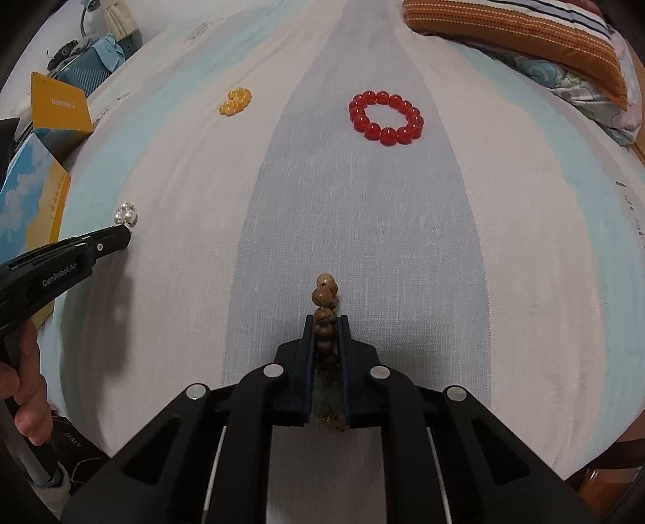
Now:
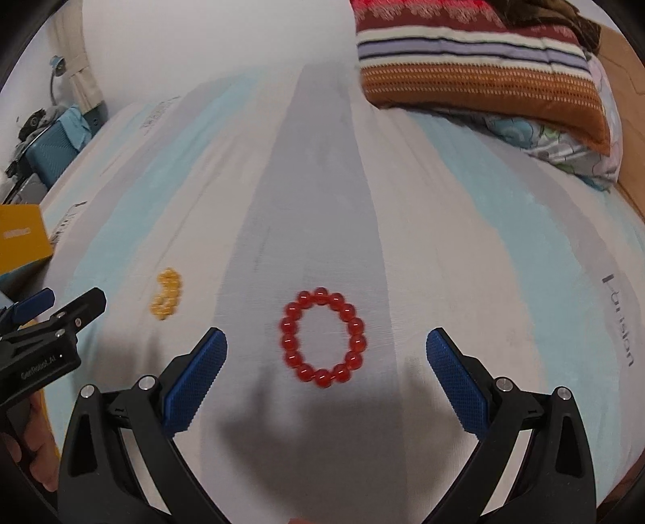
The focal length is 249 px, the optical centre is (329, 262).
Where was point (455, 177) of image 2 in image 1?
[485, 77]
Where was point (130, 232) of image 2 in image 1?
[190, 86]
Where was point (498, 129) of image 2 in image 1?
[525, 68]
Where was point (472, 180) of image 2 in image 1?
[500, 83]
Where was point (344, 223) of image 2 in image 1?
[397, 75]
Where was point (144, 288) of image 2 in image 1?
[210, 105]
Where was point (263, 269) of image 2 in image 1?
[331, 86]
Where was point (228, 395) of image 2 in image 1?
[296, 147]
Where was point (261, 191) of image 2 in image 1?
[323, 57]
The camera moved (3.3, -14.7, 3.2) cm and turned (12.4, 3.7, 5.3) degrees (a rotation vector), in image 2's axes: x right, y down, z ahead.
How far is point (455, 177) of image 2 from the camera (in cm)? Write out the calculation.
Same point in image 1: (485, 77)
Lens distortion: too large to triangulate
Estimated depth ≈ 32.3 cm
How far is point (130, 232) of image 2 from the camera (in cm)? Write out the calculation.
Same point in image 1: (190, 86)
Lens distortion: too large to triangulate
Estimated depth ≈ 27.4 cm
